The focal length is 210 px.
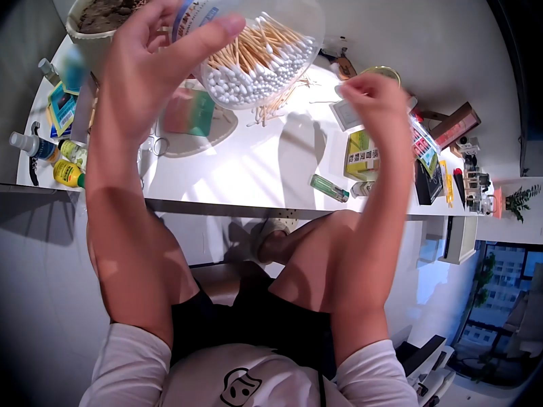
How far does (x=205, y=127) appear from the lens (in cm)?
28.6

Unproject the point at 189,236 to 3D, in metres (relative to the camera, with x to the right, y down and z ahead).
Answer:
(-0.261, 0.107, 0.625)

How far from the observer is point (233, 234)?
2.252ft

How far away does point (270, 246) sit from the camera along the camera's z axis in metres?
0.624

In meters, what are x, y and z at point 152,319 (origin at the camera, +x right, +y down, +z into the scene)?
(-0.122, 0.121, 0.165)

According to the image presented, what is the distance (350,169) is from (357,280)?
0.744 feet

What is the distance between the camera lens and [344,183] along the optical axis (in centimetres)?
38.3

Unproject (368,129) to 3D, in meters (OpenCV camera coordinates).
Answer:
(0.100, -0.076, 0.190)

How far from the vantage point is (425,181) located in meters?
0.457

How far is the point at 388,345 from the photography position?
0.578ft

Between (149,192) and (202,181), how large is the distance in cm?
8.2

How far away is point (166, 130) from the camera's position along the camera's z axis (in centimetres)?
26.7

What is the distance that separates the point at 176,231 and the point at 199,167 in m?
0.400

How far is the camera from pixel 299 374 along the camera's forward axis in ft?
0.641

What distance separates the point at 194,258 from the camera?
62.8 centimetres
